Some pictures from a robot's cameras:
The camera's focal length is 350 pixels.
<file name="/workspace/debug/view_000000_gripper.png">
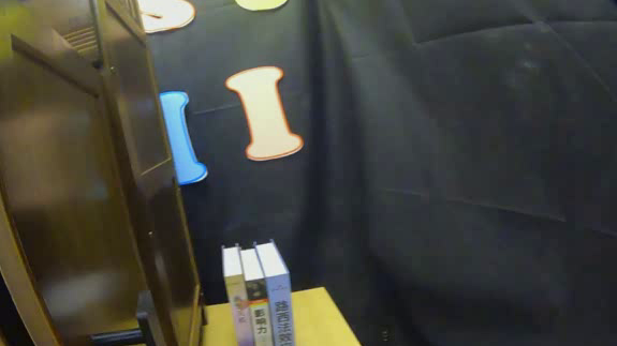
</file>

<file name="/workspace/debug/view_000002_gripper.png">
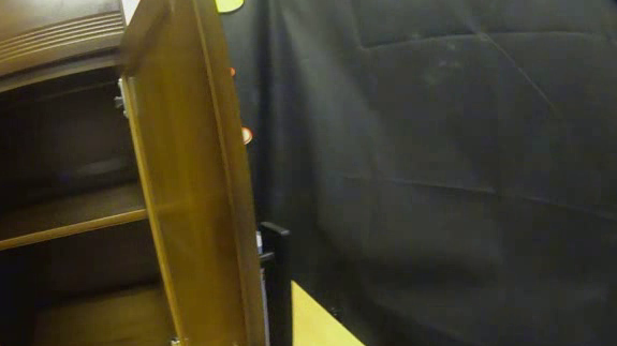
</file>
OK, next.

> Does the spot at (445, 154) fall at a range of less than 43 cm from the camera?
No.
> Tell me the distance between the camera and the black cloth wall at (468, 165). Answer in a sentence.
The camera's distance to the black cloth wall at (468, 165) comes out to 69.3 cm.
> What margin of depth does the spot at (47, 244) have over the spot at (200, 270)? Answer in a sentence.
The distance from the camera to the spot at (47, 244) minus the distance to the spot at (200, 270) comes out to 36.0 cm.
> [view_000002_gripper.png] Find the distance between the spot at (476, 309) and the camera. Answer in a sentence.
The depth of the spot at (476, 309) is 65.4 cm.
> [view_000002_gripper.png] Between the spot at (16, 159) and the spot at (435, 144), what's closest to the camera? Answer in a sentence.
Weighing the spot at (16, 159) against the spot at (435, 144) for camera distance, the nearer is the spot at (16, 159).
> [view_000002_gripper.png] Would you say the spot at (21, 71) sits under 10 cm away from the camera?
No.
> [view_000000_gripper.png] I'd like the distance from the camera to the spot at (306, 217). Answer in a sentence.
The distance between the lens and the spot at (306, 217) is 108.4 cm.
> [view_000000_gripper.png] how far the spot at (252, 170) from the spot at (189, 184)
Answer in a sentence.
The real-world distance between the spot at (252, 170) and the spot at (189, 184) is approximately 20.3 cm.
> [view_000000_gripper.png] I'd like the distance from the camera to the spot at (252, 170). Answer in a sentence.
The depth of the spot at (252, 170) is 104.8 cm.
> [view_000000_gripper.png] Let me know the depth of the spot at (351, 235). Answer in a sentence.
The spot at (351, 235) has a depth from the camera of 107.3 cm.
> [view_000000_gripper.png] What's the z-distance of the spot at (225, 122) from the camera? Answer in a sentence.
Looking through the camera, the spot at (225, 122) is about 103.0 cm away.
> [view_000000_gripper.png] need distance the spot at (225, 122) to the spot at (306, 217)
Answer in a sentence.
The distance of the spot at (225, 122) from the spot at (306, 217) is about 41.9 cm.
